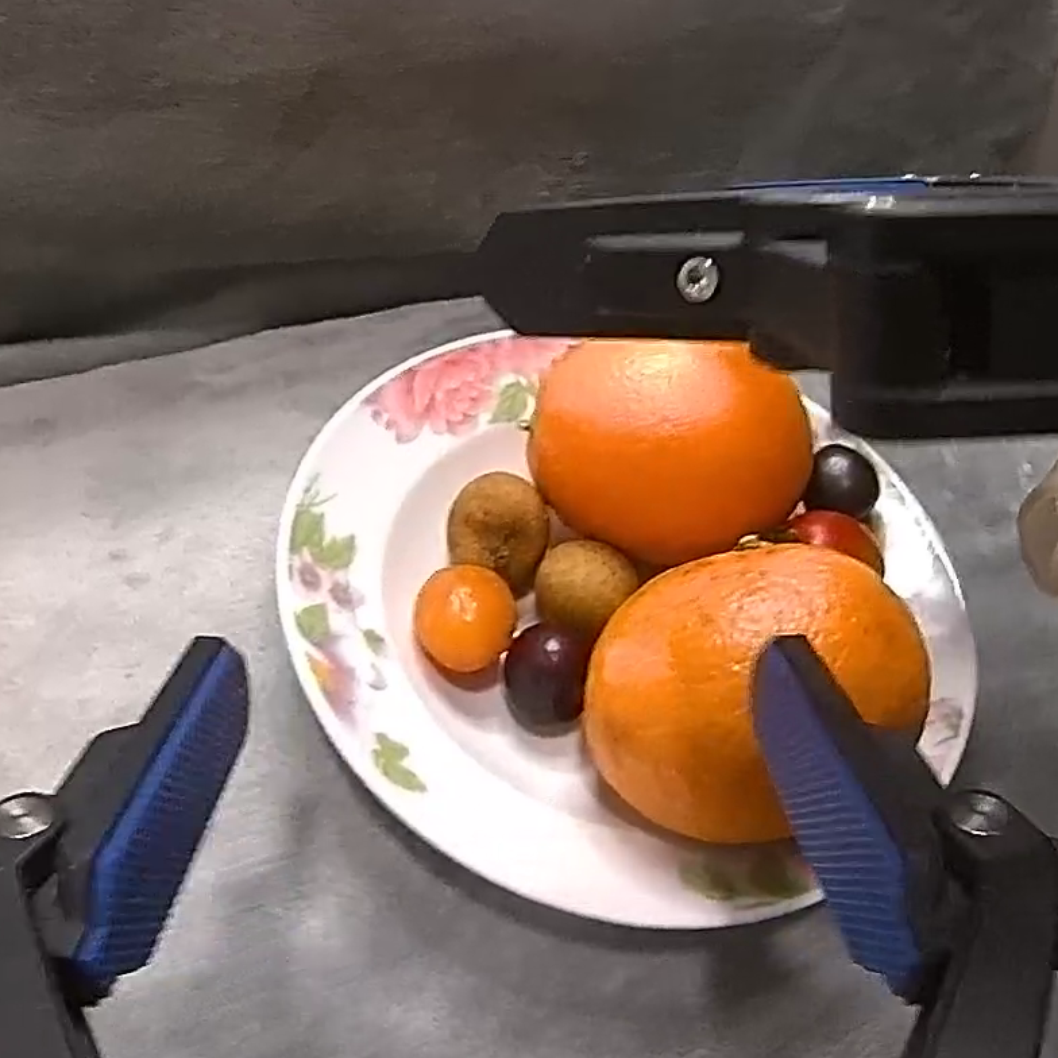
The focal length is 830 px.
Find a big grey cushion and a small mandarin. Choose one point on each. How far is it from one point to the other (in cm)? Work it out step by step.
Big grey cushion: at (195, 46), depth ~ 20.3 cm
Small mandarin: at (467, 616), depth ~ 18.5 cm
Offset across the image ~ 16.8 cm
Depth offset = 20.3 - 18.5 = 1.8 cm
Total distance = sqrt(offset across the image**2 + depth offset**2) = sqrt(16.8**2 + 1.8**2) = 16.9 cm
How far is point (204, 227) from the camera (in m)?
0.250
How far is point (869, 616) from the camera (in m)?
0.141
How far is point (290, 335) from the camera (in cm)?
28.4
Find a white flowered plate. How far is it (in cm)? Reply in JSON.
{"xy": [356, 694], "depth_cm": 16.2}
